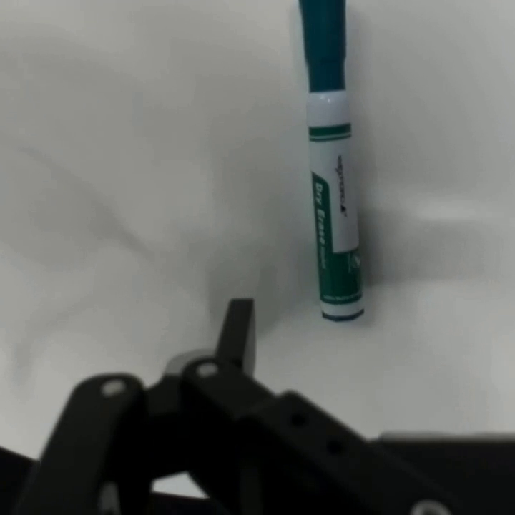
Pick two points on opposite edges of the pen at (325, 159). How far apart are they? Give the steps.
Real size ≈ 1.9 cm
Edges: (309, 161), (355, 158)
Size in pixels = sqrt((355 - 309)^2 + (161 - 158)^2) = 46 px
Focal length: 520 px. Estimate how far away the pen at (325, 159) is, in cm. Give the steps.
Distance = focal length * real size / size in pixels = 520 * 1.9 / 46 = 21.5 cm
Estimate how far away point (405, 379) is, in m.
0.264
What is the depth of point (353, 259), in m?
0.227
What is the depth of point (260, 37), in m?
0.208
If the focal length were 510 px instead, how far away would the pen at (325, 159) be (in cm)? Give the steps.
Distance = focal length * real size / size in pixels = 510 * 1.9 / 46 = 21.1 cm
